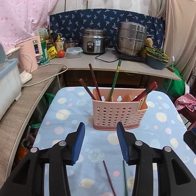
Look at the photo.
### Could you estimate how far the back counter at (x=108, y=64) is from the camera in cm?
75.3

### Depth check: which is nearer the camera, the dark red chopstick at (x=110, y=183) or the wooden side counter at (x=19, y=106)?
dark red chopstick

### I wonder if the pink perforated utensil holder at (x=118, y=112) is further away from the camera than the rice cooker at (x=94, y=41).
nope

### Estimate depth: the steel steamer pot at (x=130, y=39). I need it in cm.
72.1

